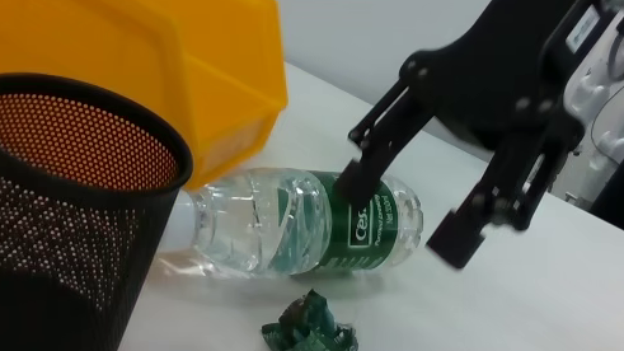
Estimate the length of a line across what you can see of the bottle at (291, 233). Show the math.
Physical size ≈ 5.9 cm
Endpoints: (291, 169), (291, 274)
Size in the image = 274 − 169 = 105 px
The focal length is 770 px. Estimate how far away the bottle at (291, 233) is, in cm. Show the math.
Depth = focal length × physical size / size in the image = 770 × 5.9 / 105 = 43.3 cm
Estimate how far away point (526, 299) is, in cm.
54.7
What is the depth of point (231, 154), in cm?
49.1
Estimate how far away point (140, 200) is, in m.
0.26
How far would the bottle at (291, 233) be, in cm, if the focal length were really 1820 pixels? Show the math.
Depth = focal length × physical size / size in the image = 1820 × 5.9 / 105 = 102.3 cm
